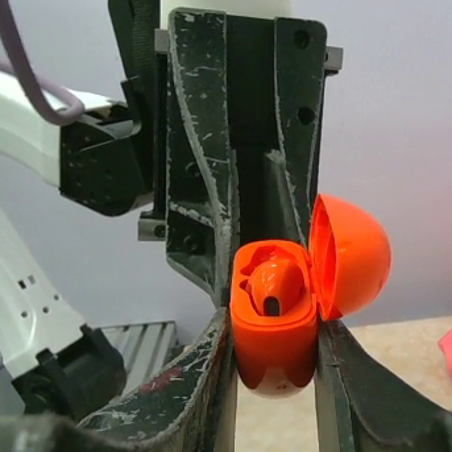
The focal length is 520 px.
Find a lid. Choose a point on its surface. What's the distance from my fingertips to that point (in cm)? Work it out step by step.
Where the fingertips would meet: at (284, 320), depth ≈ 14.9 cm
Lid: at (348, 243), depth ≈ 11.7 cm
Ahead = object depth − fingertip depth = 11.7 − 14.9 = -3.2 cm
Right of the fingertips ≈ 1.5 cm
Down from the fingertips ≈ -2.2 cm
Total distance = √(ahead² + right² + down²) = √((-3.2)² + 1.5² + (-2.2)²) = 4.2 cm
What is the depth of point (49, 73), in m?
0.667
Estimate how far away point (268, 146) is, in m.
0.205
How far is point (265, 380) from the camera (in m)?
0.122
